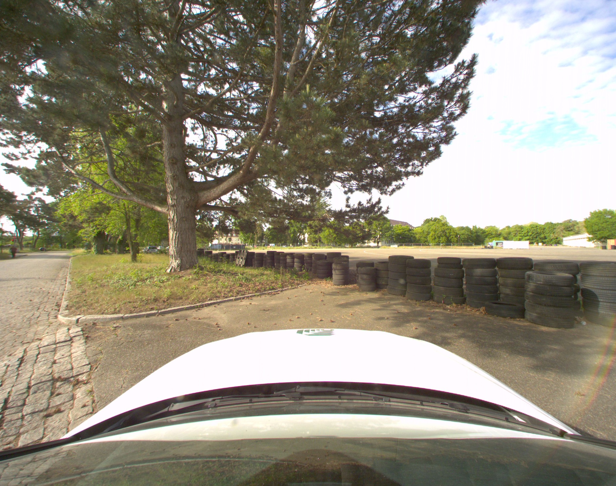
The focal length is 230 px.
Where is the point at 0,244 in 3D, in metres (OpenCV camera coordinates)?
(-44.17, 0.34, 32.65)

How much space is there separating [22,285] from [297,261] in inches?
462

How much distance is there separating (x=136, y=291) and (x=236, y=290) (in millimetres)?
2575

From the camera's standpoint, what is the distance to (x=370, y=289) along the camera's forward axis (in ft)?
24.5

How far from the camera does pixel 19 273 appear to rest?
14.0m

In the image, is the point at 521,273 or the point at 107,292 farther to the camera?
the point at 107,292

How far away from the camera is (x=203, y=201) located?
913 centimetres

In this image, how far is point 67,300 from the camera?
6.57 meters

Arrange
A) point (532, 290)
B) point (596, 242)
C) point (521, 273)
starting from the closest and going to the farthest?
point (532, 290) → point (521, 273) → point (596, 242)

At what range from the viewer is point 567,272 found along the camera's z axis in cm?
444

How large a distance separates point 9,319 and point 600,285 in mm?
11769

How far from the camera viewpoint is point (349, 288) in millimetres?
7809

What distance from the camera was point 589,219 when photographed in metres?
78.2

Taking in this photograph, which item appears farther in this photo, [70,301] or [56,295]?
[56,295]

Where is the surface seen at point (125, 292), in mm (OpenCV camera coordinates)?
(-4575, 1240, 5632)

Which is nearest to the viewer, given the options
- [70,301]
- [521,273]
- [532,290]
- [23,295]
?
[532,290]

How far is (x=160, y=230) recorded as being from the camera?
2082 cm

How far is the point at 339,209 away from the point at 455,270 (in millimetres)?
6716

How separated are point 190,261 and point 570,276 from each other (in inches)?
412

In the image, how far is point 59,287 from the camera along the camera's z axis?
922 centimetres

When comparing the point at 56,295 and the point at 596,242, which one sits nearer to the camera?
the point at 56,295

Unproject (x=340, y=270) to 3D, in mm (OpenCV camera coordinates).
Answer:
(1062, 1063, 8535)

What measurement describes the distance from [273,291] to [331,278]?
3.27m
